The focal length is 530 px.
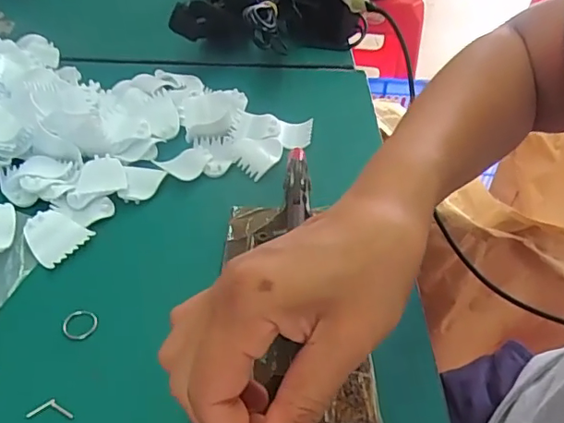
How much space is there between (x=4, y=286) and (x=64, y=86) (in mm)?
184

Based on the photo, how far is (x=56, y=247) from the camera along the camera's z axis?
37.0cm

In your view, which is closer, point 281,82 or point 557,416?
point 557,416

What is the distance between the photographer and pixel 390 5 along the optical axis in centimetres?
137.6

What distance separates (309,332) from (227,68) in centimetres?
41.7

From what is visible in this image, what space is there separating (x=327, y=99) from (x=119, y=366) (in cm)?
37.6

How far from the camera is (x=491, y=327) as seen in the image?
2.378ft

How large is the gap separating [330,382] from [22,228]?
10.73 inches

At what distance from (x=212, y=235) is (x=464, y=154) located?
19.0 centimetres

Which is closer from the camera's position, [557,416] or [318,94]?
[557,416]

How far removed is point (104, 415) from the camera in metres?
0.30

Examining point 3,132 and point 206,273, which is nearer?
point 206,273

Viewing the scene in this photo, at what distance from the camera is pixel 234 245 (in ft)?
1.24

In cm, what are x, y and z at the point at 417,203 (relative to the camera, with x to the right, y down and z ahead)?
(6.0, -0.3, 23.4)

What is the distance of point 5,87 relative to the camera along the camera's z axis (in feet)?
1.54

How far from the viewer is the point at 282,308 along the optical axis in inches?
7.83

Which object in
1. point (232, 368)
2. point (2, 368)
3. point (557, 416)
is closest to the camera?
point (232, 368)

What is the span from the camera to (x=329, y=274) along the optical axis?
20.6 centimetres

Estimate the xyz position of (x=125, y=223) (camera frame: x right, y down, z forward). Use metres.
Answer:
(-0.118, 0.009, 0.395)

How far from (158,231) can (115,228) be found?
0.03 metres

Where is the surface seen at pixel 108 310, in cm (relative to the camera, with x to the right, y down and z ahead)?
(-11.4, 6.5, 34.4)

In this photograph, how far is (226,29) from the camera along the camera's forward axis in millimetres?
551

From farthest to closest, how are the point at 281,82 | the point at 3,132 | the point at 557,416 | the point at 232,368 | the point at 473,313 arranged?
the point at 473,313 → the point at 281,82 → the point at 3,132 → the point at 557,416 → the point at 232,368
